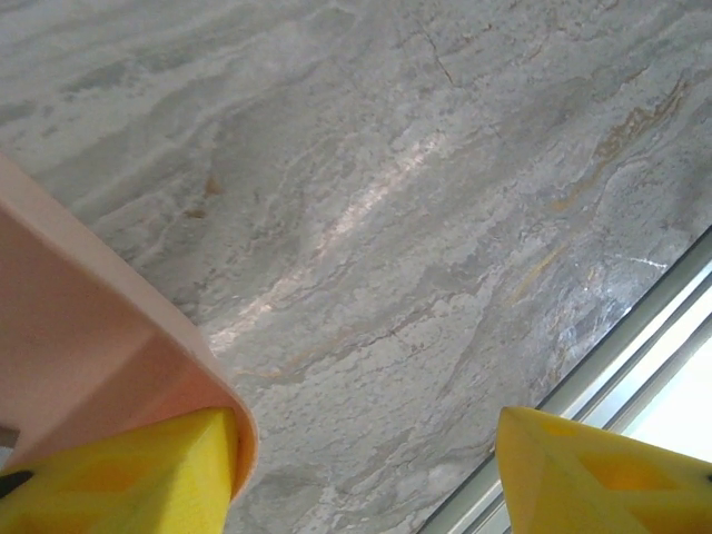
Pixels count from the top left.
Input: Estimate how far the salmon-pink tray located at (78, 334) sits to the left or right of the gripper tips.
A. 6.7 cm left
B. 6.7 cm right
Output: A
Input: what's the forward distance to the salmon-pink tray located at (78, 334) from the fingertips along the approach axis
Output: 1.4 cm.
